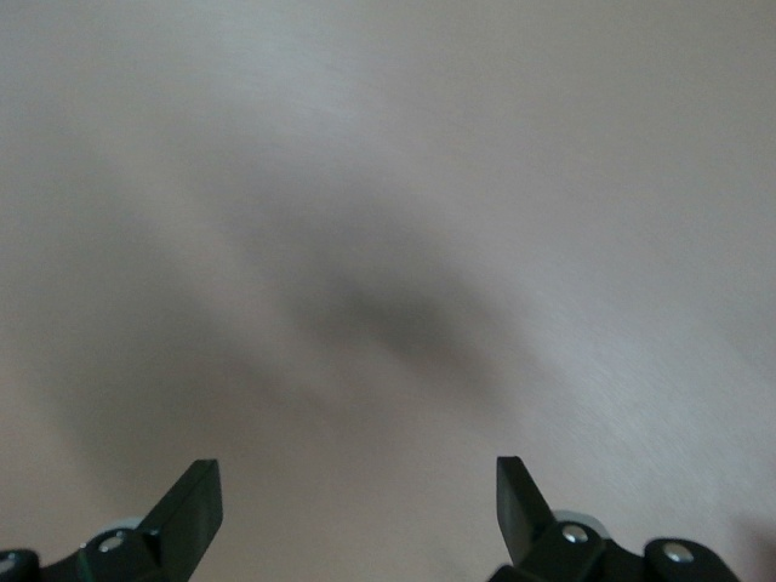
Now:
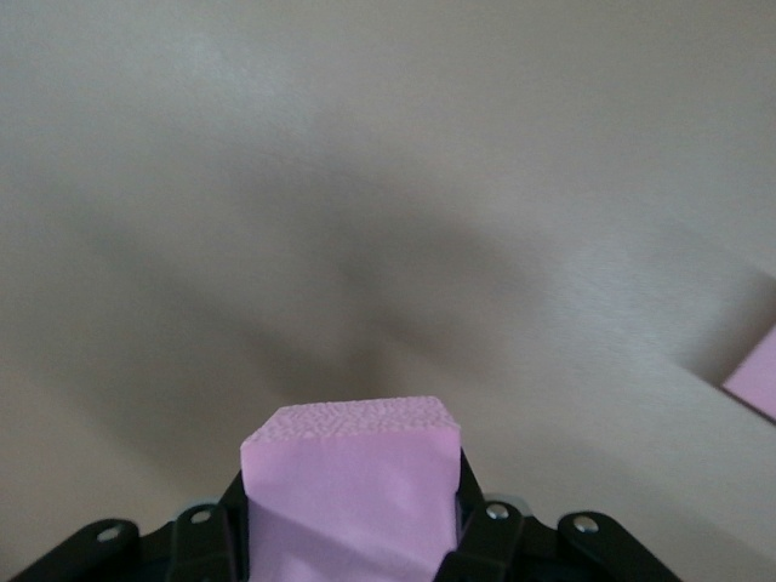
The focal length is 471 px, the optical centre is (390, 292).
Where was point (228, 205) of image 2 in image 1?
[346, 141]
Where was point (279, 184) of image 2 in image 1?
[406, 131]
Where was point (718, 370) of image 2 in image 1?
out of view
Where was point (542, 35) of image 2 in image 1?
[722, 36]
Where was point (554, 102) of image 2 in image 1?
[721, 105]
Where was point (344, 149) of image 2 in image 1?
[485, 110]
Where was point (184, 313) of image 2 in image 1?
[269, 242]
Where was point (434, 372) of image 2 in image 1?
[531, 358]
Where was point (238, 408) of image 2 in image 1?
[302, 353]
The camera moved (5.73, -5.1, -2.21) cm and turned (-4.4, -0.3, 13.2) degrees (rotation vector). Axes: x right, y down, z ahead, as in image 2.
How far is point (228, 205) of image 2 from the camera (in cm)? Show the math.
In image 1: (346, 141)
Lens distortion: small
Without the rotation = (346, 141) rotated by (4.4, 0.3, -13.2) degrees = (309, 115)
Disparity in y = 115 - 205 = -90 px
Pixels from centre = 115 - 292 = -177 px
Depth = (focal length * move down - pixels from centre * move ahead) / disparity = (471 * (-5.1) - (-177) * (-2.21)) / (-90) = (-2402.1 - 391.17) / (-90) = -2793.27 / (-90) = 31.0 cm
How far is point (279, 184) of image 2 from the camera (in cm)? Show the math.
In image 1: (406, 131)
Lens distortion: small
Without the rotation = (406, 131) rotated by (4.4, 0.3, -13.2) degrees = (366, 90)
Disparity in y = 90 - 184 = -94 px
Pixels from centre = 90 - 292 = -202 px
Depth = (focal length * move down - pixels from centre * move ahead) / disparity = (471 * (-5.1) - (-202) * (-2.21)) / (-94) = (-2402.1 - 446.42) / (-94) = -2848.52 / (-94) = 30.3 cm
